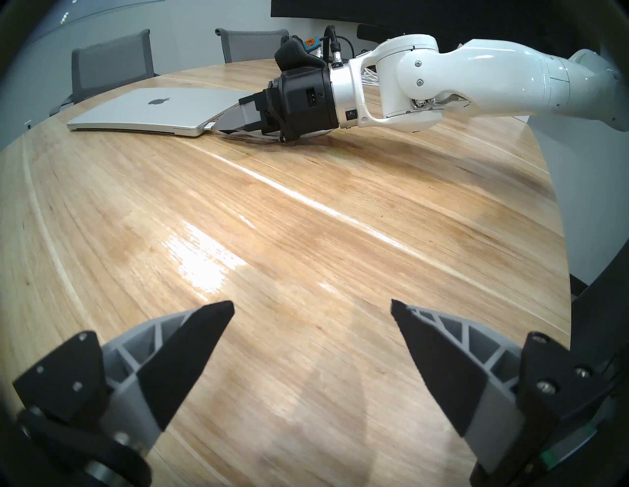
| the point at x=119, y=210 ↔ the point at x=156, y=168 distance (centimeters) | 7.9 |
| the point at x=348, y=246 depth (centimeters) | 19.6 |
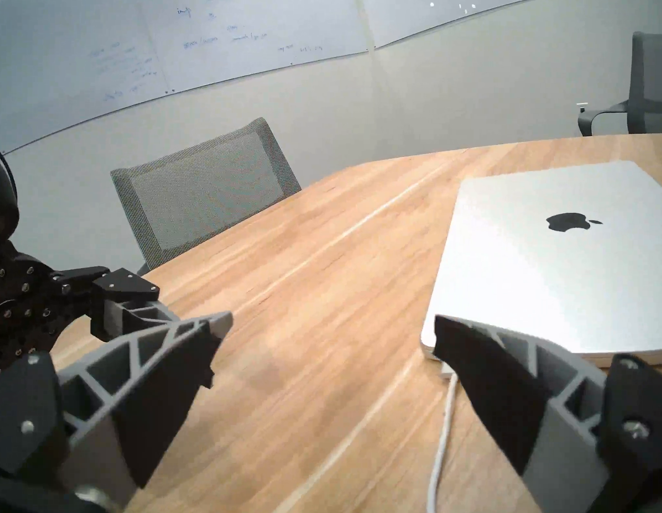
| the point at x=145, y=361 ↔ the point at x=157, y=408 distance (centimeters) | 1.3 |
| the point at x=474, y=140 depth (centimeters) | 223.1 |
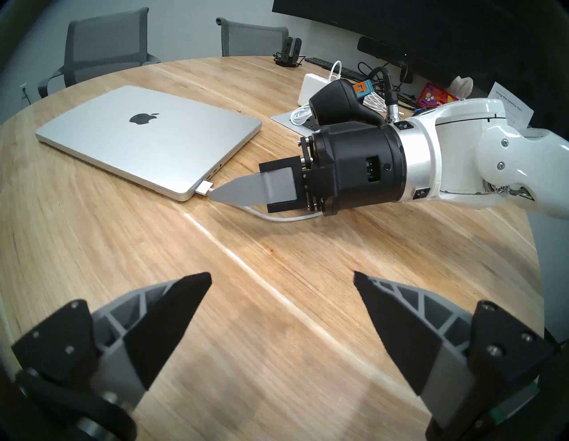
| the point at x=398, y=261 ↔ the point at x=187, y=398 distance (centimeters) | 23.2 |
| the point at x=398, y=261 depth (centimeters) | 23.4 |
